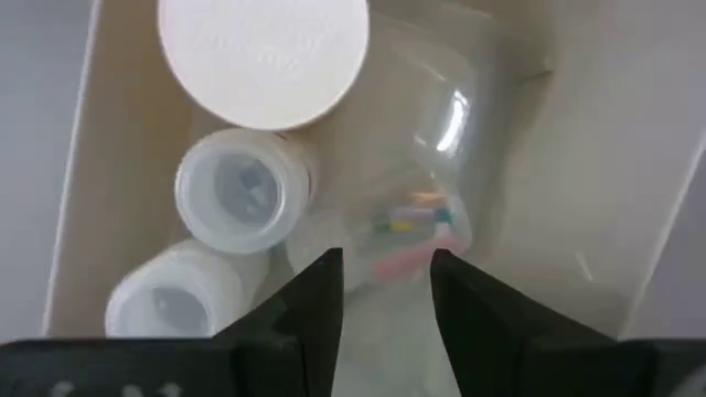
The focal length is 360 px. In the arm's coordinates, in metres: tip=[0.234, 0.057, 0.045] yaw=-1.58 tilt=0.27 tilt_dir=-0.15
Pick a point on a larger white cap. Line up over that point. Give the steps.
Larger white cap: pixel (263, 55)
Where the gripper would land: (375, 235)
Gap right in the image: about -0.033 m
Gap up in the image: about 0.056 m
Image right, in the arm's axes = (cos(yaw), sin(yaw)) = (cos(-1.58), sin(-1.58)) = (-0.009, -1.000)
Image up, in the arm's axes = (-sin(yaw), cos(yaw)) = (1.000, -0.009)
Move = gap right * image right + gap up * image up = -0.033 * (-0.009, -1.000) + 0.056 * (1.000, -0.009) = (0.056, 0.032) m
New position = tip + move = (0.234, 0.057) + (0.056, 0.032) = (0.290, 0.089) m
Distance to move = sqrt(0.056^2 + 0.032^2) = 0.064 m
Lined up to begin with (within 0.02 m)? 0.064 >= 0.02, so no
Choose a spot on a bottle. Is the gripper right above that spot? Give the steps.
Bottle: pixel (403, 210)
Where the gripper would land: (375, 235)
Gap right in the image: about 0.012 m
Gap up in the image: about 0.011 m
Image right, in the arm's axes = (cos(yaw), sin(yaw)) = (cos(-1.58), sin(-1.58)) = (-0.009, -1.000)
Image up, in the arm's axes = (-sin(yaw), cos(yaw)) = (1.000, -0.009)
Move = gap right * image right + gap up * image up = 0.012 * (-0.009, -1.000) + 0.011 * (1.000, -0.009) = (0.011, -0.012) m
New position = tip + move = (0.234, 0.057) + (0.011, -0.012) = (0.245, 0.045) m
Distance to move = sqrt(0.011^2 + (-0.012)^2) = 0.016 m
Lined up (within 0.02 m)? 0.016 < 0.02, so yes
